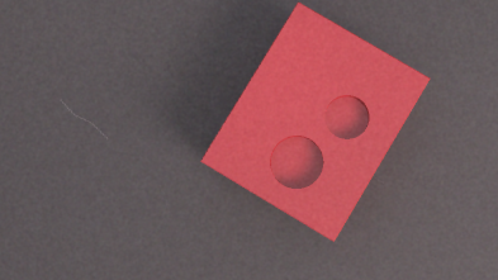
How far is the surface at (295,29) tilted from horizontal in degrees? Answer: 0 deg
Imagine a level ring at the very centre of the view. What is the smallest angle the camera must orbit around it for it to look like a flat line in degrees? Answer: 82 deg
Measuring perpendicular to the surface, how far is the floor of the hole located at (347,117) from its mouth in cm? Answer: 0.6 cm
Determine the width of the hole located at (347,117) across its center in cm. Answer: 2.2 cm
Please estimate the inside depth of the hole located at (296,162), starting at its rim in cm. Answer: 0.6 cm
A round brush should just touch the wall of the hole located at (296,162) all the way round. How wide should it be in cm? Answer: 2.6 cm
